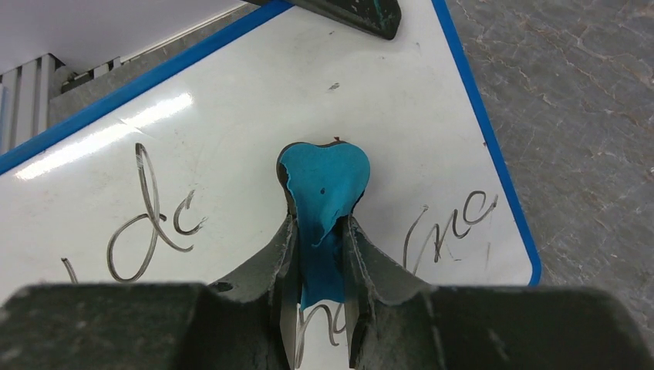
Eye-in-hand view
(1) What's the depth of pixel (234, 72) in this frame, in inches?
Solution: The camera is 5.5 in from pixel (234, 72).
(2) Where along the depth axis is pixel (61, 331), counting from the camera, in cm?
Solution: About 3.2 cm.
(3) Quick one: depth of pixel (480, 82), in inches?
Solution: Close to 11.6 in.
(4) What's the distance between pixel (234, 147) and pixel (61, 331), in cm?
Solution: About 11.4 cm, straight-line.
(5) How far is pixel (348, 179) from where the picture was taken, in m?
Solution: The depth is 0.134 m.
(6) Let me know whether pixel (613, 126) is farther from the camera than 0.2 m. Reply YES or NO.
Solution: YES
